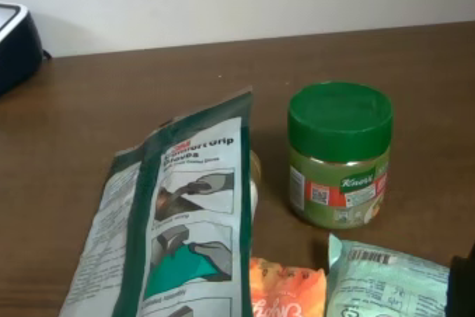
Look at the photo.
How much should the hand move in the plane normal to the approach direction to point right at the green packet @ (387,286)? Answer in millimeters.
Aligning the claw with the green packet @ (387,286) in the gripper's own frame takes 103 millimeters to the right and 112 millimeters down.
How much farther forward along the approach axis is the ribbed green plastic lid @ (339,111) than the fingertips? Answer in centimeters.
About 18.7 centimeters, forward only.
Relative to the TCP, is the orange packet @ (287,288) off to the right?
yes
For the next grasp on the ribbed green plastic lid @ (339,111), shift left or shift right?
It's right for the ribbed green plastic lid @ (339,111).
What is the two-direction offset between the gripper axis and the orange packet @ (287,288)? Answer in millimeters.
The sideways and vertical offset from the gripper's axis to the orange packet @ (287,288) is 55 millimeters to the right and 123 millimeters down.
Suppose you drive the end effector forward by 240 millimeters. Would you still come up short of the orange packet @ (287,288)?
no
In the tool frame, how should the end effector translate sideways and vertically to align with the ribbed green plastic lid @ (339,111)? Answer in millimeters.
The alignment correction needed for the ribbed green plastic lid @ (339,111) in the gripper's own frame is 97 millimeters to the right and 56 millimeters down.
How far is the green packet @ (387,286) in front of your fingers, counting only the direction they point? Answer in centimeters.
Still 9.9 centimeters.
